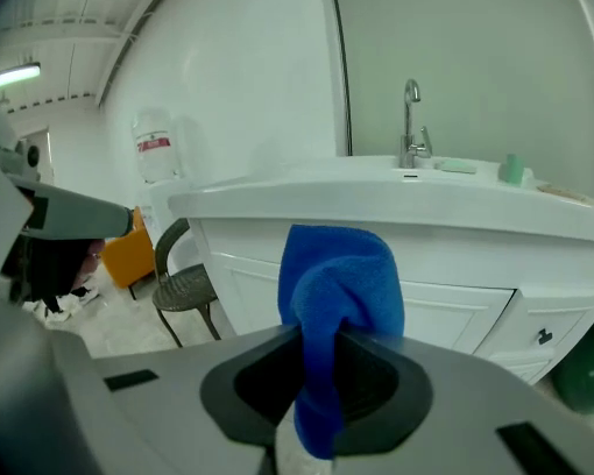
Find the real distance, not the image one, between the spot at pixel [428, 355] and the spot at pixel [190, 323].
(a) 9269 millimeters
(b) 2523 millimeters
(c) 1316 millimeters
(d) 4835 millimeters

c

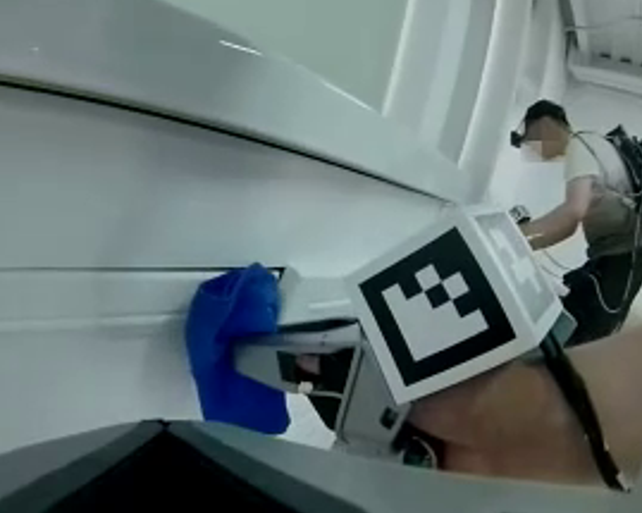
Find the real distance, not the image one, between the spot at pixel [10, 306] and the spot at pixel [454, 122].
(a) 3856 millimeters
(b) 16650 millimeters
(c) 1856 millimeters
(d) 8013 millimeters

c

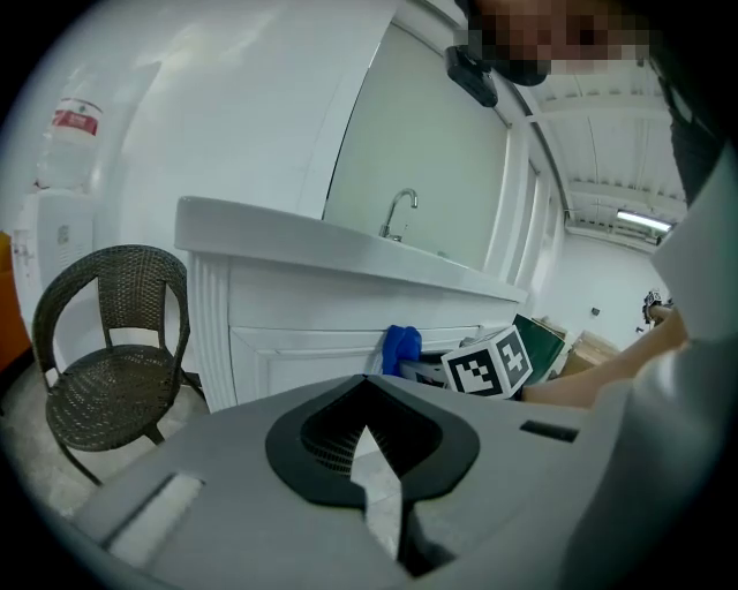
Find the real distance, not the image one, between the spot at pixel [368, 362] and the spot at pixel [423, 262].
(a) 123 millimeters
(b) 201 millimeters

b

